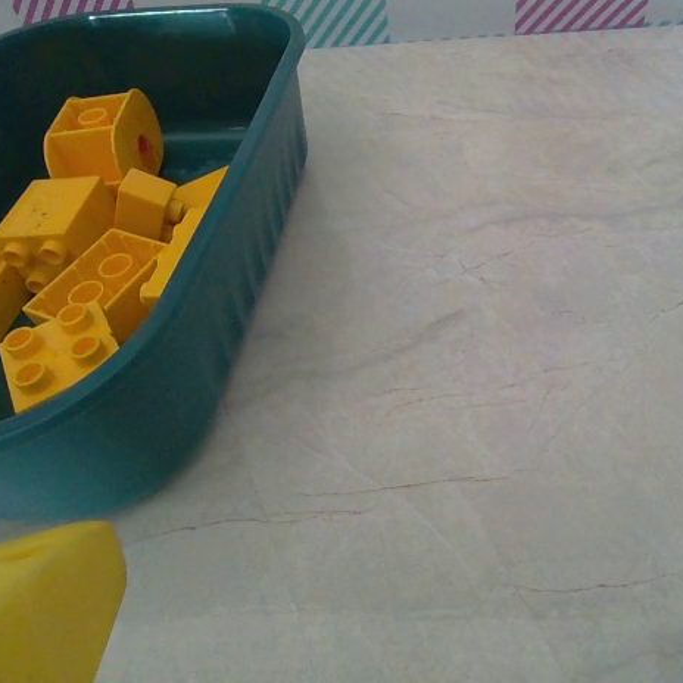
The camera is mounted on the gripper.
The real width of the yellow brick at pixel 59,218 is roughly 48 mm.
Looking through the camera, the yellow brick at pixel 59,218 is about 228 mm away.
